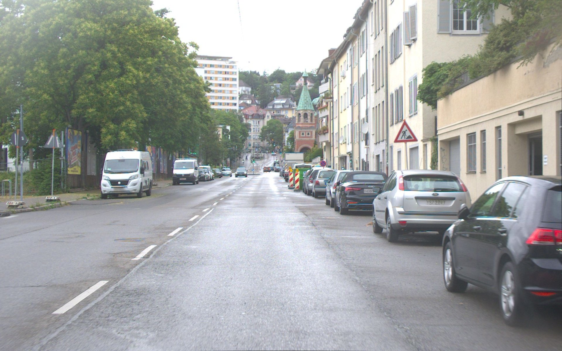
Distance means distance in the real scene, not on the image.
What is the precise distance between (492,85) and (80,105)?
36450 millimetres

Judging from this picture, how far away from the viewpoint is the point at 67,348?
328 inches

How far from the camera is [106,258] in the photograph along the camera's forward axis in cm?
1609

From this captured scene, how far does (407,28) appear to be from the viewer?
5472 centimetres

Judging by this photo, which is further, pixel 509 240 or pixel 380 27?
pixel 380 27

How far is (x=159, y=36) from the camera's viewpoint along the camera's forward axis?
57.5 m

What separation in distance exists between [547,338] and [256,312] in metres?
2.91

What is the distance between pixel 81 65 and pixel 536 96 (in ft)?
107

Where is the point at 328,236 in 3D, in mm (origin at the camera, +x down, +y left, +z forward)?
(1387, -1077, 21712)

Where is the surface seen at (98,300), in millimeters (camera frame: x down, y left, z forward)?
(1435, 2028, 11238)

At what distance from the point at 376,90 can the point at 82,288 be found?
200 feet

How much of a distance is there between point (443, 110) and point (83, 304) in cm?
3645

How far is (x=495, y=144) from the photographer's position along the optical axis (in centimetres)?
3239

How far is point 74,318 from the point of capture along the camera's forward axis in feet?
32.6

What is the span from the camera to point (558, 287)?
9.06 metres

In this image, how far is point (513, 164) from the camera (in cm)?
2994

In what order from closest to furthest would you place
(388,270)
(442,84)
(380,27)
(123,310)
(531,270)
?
(531,270), (123,310), (388,270), (442,84), (380,27)

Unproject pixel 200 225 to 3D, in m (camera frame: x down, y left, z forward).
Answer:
(1.31, 1.96, 24.96)

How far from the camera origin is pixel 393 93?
58913mm

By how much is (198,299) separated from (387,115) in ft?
169

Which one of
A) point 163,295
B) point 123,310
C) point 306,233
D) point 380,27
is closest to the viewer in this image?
point 123,310

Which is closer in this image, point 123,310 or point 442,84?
point 123,310

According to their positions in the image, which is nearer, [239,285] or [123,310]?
[123,310]
